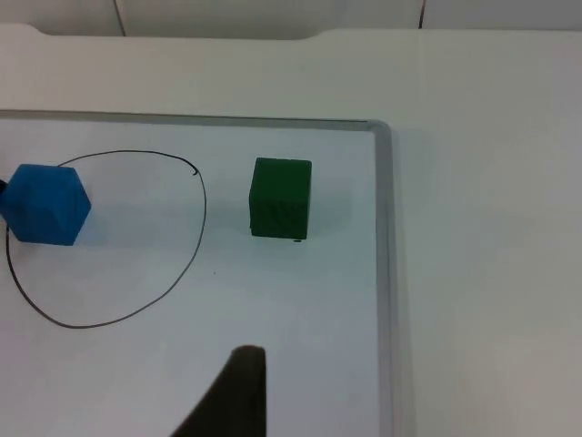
(1) Sweeping a vertical line from the image's left edge toward its right, would it reach the green cube at (279,193) before the blue cube at (45,205)?
Solution: no
(2) In the camera view, does sliding the green cube at (279,193) toward the blue cube at (45,205) mean moving it right or left?
Solution: left
